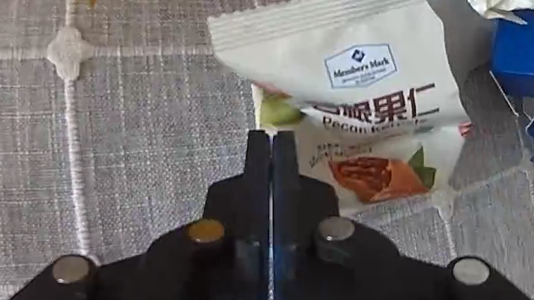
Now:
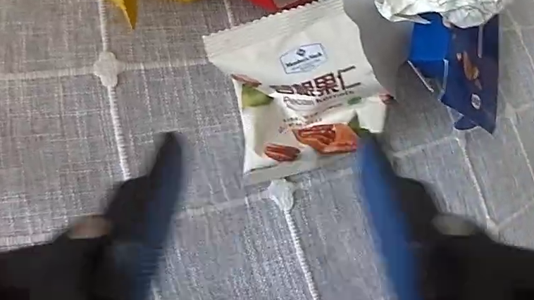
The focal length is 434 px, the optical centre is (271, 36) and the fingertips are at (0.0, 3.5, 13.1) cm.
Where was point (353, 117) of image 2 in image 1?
[416, 151]
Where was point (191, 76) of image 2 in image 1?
[190, 71]
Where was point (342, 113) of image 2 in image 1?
[403, 145]
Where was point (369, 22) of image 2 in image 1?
[449, 16]
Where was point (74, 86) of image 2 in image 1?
[17, 76]
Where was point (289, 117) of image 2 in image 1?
[326, 143]
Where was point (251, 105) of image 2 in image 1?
[273, 122]
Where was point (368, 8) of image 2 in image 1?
out of view
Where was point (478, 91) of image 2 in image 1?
out of view
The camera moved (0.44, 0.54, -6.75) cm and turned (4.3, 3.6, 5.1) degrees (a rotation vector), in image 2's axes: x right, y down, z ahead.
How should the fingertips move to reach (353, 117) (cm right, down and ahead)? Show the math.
In image 1: (416, 151)
Lens distortion: large, but it has little effect on this depth
With the camera's turn undone = (416, 151) rotated by (-4.3, -3.6, -5.1) degrees = (400, 172)
Parallax in y = 172 − 117 = 55 px
Pixels from centre = 172 − 36 = 136 px
Depth = (focal length × move down − pixels from centre × move ahead) ÷ parallax = (434 × 0.54 − 136 × (-6.75)) ÷ 55 = (234.36 − (-918)) ÷ 55 = 1152.36 ÷ 55 = 21.0 cm
Right of the camera = (x − centre x) × depth ÷ focal length = (353 − 271) × 21.0 ÷ 434 = 4.0 cm
Down from the camera = (y − centre y) × depth ÷ focal length = (117 − 36) × 21.0 ÷ 434 = 3.9 cm
Offset = (right, down, depth) − fingertips = (4.0, 3.9, 21.0) − (0.0, 3.5, 13.1) = (4.0, 0.4, 7.9) cm
Between the fingers? no
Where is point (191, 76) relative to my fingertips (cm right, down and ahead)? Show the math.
In image 1: (190, 71)
Lens distortion: small
With the camera's turn undone = (190, 71) rotated by (-4.3, -3.6, -5.1) degrees = (166, 113)
Parallax in y = 113 − 76 = 37 px
Pixels from centre = 113 − 36 = 77 px
Depth = (focal length × move down − pixels from centre × move ahead) ÷ parallax = (434 × 0.54 − 77 × (-6.75)) ÷ 37 = (234.36 − (-519.75)) ÷ 37 = 754.11 ÷ 37 = 20.4 cm
Right of the camera = (x − centre x) × depth ÷ focal length = (191 − 271) × 20.4 ÷ 434 = -3.8 cm
Down from the camera = (y − centre y) × depth ÷ focal length = (76 − 36) × 20.4 ÷ 434 = 1.9 cm
Offset = (right, down, depth) − fingertips = (-3.8, 1.9, 20.4) − (0.0, 3.5, 13.1) = (-3.8, -1.6, 7.3) cm
Between the fingers? no
